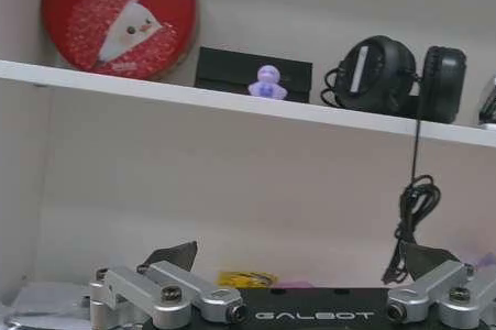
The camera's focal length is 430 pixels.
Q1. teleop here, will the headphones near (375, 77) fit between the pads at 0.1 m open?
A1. Yes.

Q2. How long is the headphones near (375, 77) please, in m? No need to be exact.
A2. 0.15

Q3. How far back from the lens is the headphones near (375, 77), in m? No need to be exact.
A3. 0.48

